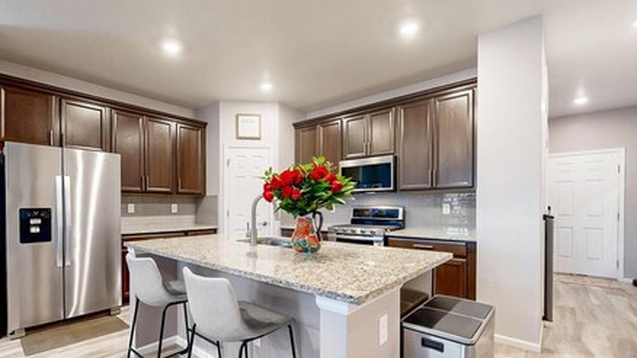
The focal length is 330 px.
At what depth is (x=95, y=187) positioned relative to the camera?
3.19m

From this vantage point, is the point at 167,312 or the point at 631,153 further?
the point at 631,153

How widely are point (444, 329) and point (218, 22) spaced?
8.88 ft

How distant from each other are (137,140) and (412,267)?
3.84 metres

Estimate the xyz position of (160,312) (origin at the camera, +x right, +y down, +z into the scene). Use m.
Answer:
(-1.30, 1.10, 2.52)

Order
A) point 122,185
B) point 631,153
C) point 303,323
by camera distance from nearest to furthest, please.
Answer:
point 303,323 < point 122,185 < point 631,153

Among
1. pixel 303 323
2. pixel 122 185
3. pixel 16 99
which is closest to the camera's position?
pixel 303 323

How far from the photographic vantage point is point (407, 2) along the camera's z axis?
2.56 metres

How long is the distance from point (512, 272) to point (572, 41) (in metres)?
2.10

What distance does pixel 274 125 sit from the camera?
15.9 ft

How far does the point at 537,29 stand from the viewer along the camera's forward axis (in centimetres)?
278

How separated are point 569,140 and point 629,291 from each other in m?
2.33

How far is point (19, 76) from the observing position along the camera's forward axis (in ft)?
10.9

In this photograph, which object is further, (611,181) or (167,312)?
(611,181)

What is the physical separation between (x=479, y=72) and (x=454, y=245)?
152cm

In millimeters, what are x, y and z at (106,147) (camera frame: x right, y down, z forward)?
(-2511, -352, 3749)

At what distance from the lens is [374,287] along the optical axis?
116cm

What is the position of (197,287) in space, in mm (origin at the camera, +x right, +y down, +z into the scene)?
(-559, 498, 1420)

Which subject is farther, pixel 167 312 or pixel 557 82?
pixel 557 82

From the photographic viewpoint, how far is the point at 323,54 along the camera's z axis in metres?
3.38

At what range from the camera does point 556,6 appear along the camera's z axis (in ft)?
8.74

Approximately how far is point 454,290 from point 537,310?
2.02 feet

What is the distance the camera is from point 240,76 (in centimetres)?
387
